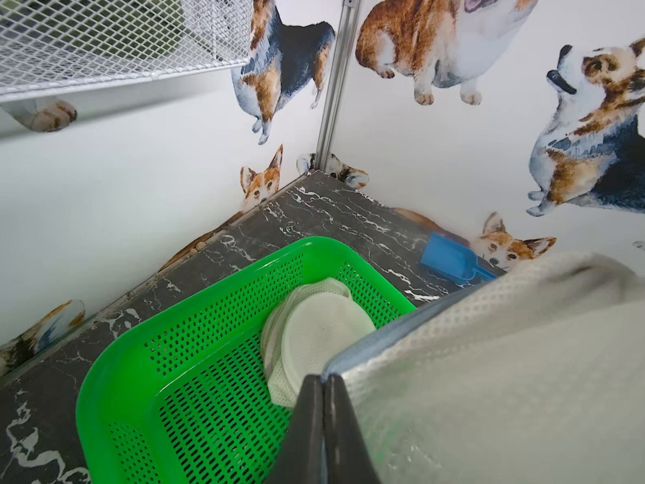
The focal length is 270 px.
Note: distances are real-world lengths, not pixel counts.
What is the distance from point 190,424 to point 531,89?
30.80 inches

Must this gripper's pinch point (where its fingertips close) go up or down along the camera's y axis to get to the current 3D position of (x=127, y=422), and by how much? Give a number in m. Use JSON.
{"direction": "down", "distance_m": 0.138}

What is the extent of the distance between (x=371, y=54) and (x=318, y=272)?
51.1 cm

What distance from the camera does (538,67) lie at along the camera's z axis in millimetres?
505

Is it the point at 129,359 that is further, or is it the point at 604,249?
the point at 604,249

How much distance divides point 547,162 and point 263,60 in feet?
2.004

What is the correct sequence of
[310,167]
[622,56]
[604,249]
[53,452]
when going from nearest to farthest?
[53,452], [622,56], [604,249], [310,167]

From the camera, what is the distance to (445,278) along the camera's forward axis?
60.5 centimetres

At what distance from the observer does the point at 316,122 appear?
736 mm

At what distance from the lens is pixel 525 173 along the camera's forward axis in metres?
0.598

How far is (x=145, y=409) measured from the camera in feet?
1.105

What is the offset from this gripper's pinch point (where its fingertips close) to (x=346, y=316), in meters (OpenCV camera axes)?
(0.038, 0.063, 0.341)

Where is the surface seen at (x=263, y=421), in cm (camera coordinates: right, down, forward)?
(-7.6, 21.7, 35.4)

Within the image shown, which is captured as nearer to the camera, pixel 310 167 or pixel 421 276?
pixel 421 276

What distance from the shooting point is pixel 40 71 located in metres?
0.164

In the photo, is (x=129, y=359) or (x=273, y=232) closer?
(x=129, y=359)

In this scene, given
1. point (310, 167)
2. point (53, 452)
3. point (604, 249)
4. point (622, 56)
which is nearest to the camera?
point (53, 452)

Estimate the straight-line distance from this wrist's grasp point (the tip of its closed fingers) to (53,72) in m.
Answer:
0.236

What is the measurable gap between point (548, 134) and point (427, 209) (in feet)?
0.986

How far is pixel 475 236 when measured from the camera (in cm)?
72.9

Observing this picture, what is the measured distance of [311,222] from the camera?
0.649 meters

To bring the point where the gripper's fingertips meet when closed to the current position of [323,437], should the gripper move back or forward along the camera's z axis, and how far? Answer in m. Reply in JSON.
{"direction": "back", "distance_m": 0.024}

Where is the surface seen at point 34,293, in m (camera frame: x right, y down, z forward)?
(-0.356, 0.059, 0.339)

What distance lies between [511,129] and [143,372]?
76.4cm

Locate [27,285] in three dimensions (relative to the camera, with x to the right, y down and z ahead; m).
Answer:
(-0.353, 0.048, 0.327)

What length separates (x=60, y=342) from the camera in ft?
1.259

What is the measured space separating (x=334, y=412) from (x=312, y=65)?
2.210 ft
